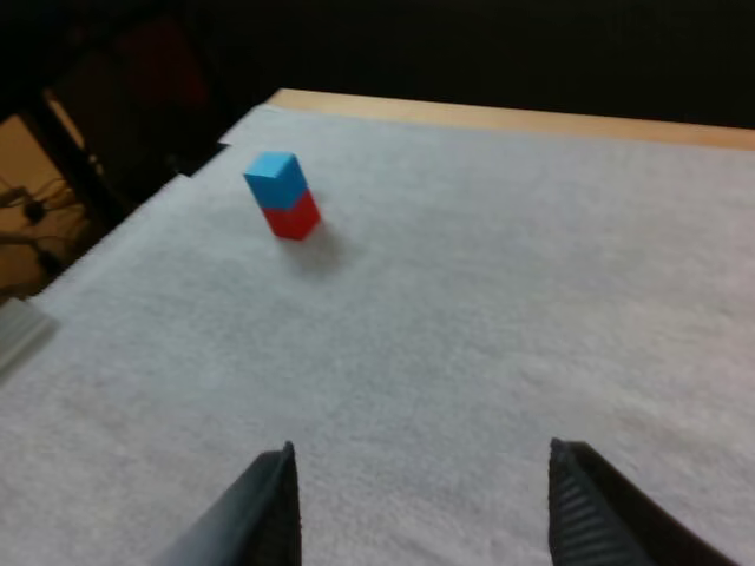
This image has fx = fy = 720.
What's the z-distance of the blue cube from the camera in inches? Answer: 26.7
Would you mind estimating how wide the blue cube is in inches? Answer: 2.0
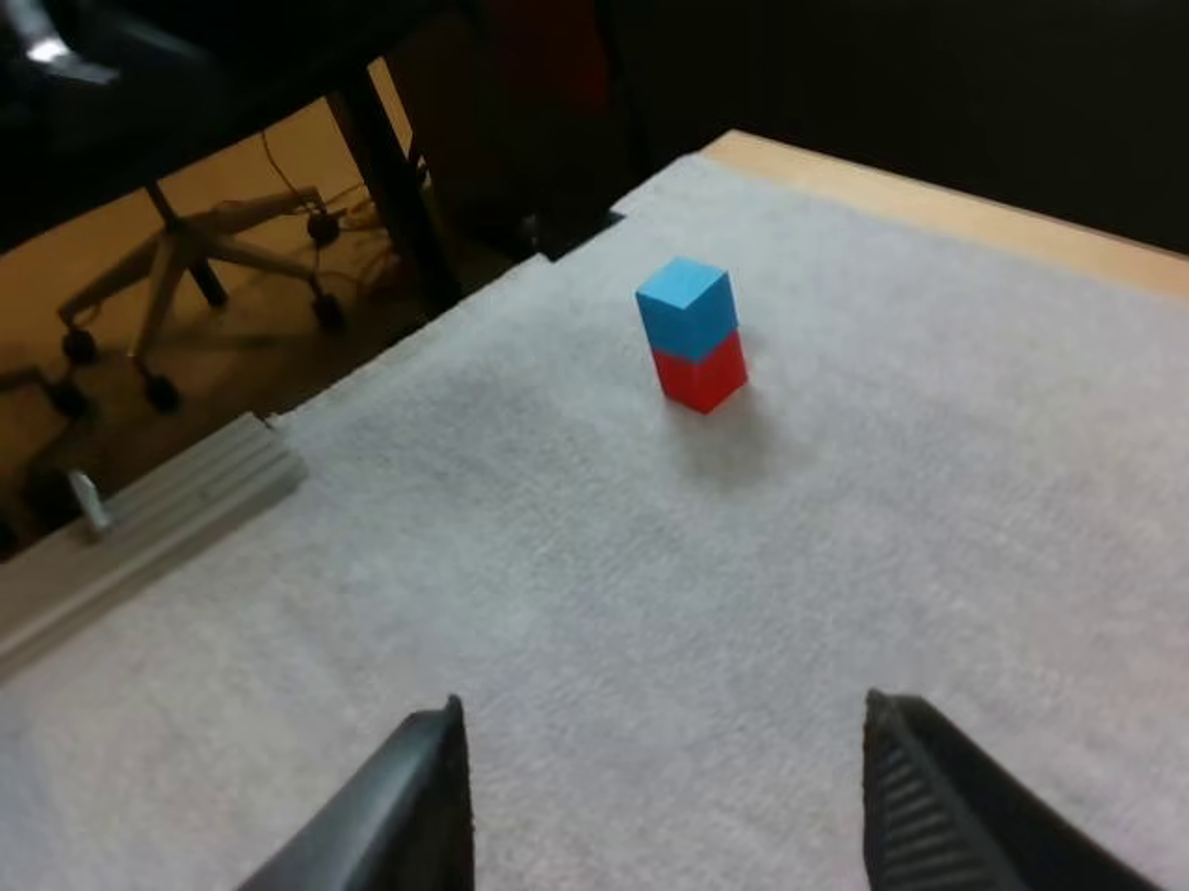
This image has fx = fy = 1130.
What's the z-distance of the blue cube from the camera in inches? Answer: 24.6
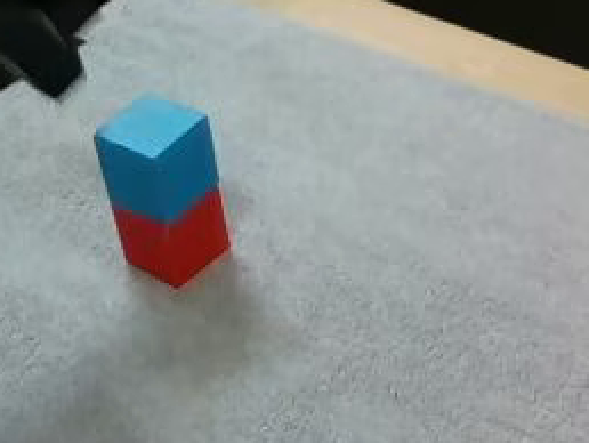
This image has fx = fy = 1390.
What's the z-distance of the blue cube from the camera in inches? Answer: 24.7
